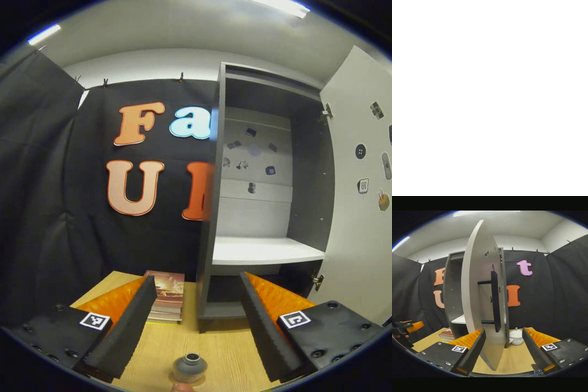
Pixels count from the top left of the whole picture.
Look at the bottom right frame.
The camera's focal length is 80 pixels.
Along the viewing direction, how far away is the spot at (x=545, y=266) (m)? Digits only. 0.934
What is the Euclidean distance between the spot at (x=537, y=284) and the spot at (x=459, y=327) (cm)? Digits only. 107.6
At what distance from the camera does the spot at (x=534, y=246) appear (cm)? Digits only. 126.0
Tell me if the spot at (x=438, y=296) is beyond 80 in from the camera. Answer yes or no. no
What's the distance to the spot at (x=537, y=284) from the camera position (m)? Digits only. 0.959
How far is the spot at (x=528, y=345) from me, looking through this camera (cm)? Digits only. 9.1
